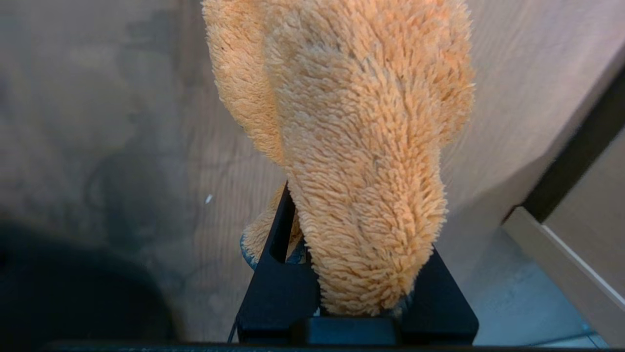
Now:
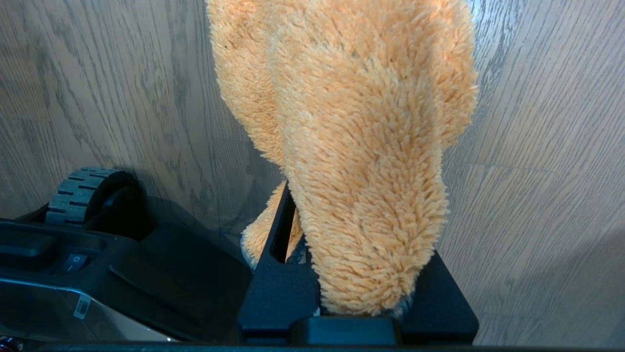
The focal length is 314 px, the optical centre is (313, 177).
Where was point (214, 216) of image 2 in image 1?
[85, 243]
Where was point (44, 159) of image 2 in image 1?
out of view
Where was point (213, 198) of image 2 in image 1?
[78, 224]
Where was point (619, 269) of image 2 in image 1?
[481, 219]
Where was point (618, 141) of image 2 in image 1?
[482, 121]
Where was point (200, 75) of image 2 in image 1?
[11, 80]
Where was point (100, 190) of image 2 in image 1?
out of view
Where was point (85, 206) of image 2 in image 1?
out of view
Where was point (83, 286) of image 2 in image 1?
out of view
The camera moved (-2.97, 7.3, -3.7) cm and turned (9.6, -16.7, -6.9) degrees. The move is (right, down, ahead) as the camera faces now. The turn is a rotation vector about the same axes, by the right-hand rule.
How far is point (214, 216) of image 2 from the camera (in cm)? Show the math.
In image 1: (85, 243)
Lens distortion: small
Without the rotation = (85, 243) rotated by (-9.6, 16.7, 6.9) degrees = (189, 266)
Parallax in y = 266 − 216 = 50 px
Pixels from centre = 266 − 177 = 89 px
Depth = (focal length × move down − pixels from centre × move ahead) ÷ parallax = (314 × 7.3 − 89 × (-3.7)) ÷ 50 = (2292.2 − (-329.3)) ÷ 50 = 2621.5 ÷ 50 = 52.4 cm
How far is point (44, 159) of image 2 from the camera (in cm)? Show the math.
In image 1: out of view, so can't triangulate
Depth ≈ 49.9 cm
